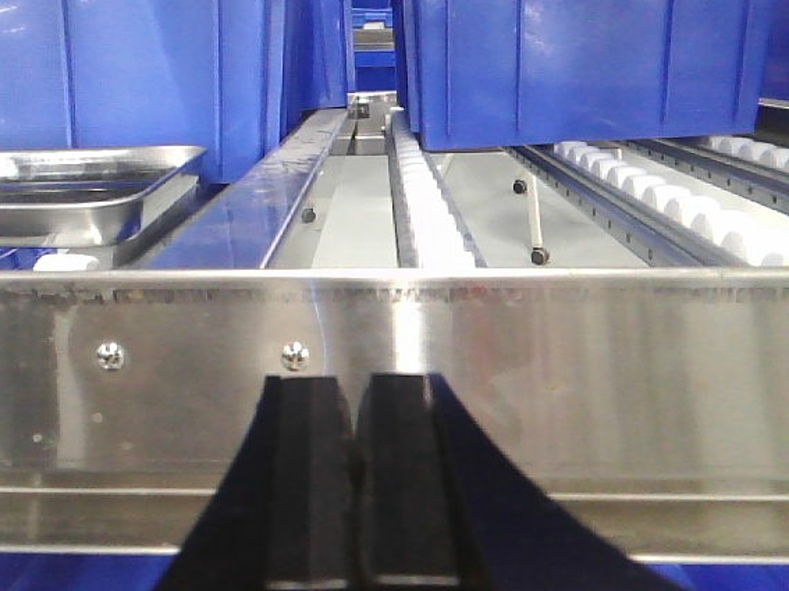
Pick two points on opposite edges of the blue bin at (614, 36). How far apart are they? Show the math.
True span ≈ 33.4 cm
Edge pixels: (404, 36), (767, 36)
Span in the image = 767 - 404 = 363 px
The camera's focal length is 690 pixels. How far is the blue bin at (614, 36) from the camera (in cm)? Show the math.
Depth = focal length × true span / span in the image = 690 × 33.4 / 363 = 63.5 cm
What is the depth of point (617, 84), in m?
0.654
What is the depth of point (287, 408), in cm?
10.5
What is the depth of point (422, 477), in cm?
8.8
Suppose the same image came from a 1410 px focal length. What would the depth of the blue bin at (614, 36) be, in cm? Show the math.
Depth = focal length × true span / span in the image = 1410 × 33.4 / 363 = 129.7 cm
